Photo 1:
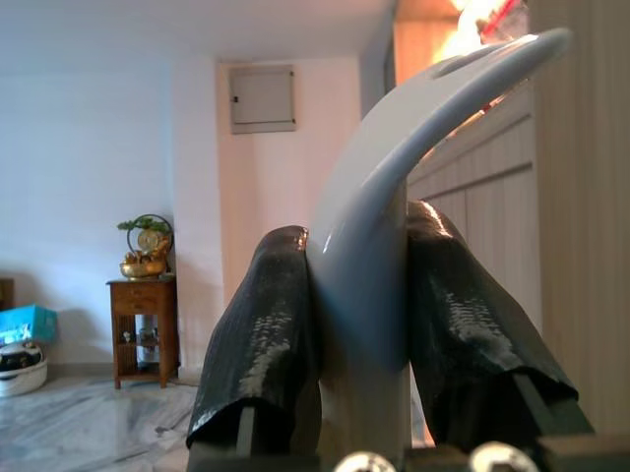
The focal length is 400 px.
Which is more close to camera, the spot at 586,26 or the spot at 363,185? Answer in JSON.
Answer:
{"value": "spot at 363,185"}
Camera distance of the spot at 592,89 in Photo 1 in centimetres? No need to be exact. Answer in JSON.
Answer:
{"value_cm": 72}
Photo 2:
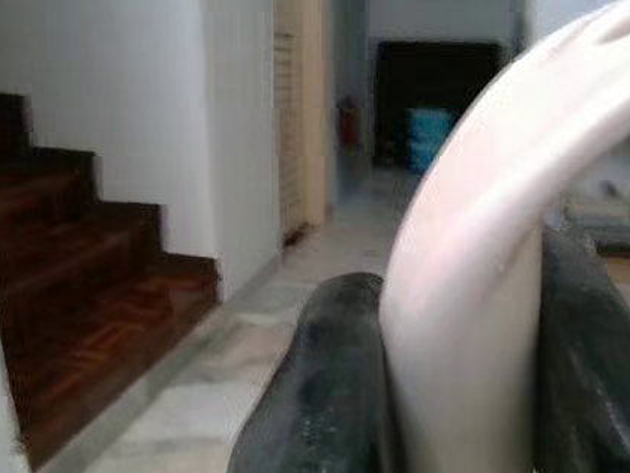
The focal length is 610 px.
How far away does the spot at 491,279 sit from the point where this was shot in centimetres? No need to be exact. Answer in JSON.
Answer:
{"value_cm": 6}
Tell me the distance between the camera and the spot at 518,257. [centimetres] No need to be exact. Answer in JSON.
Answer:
{"value_cm": 6}
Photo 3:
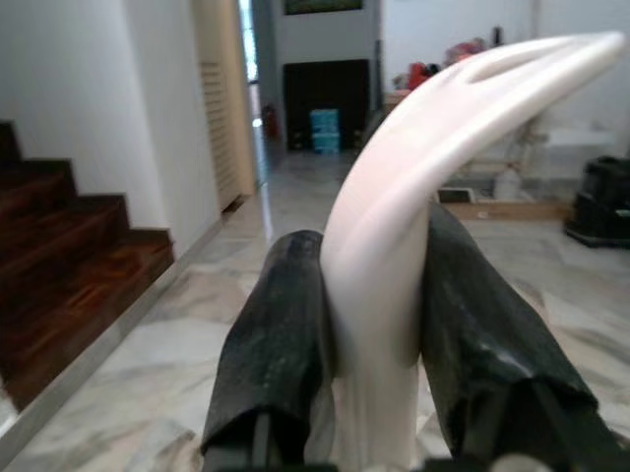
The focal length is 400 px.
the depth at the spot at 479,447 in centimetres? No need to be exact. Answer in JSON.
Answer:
{"value_cm": 8}
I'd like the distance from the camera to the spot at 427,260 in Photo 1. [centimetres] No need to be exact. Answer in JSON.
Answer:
{"value_cm": 7}
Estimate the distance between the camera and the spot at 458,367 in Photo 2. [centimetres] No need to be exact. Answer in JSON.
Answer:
{"value_cm": 7}
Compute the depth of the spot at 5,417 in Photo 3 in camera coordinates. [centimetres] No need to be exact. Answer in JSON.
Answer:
{"value_cm": 95}
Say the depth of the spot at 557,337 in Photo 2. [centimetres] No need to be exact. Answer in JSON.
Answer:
{"value_cm": 6}
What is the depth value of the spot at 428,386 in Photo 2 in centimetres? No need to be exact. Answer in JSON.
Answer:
{"value_cm": 7}
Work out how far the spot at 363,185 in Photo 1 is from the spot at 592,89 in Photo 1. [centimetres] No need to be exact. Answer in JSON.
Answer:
{"value_cm": 85}
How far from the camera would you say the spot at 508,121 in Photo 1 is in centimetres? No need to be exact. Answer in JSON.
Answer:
{"value_cm": 81}
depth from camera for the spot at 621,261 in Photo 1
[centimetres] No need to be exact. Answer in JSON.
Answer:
{"value_cm": 70}
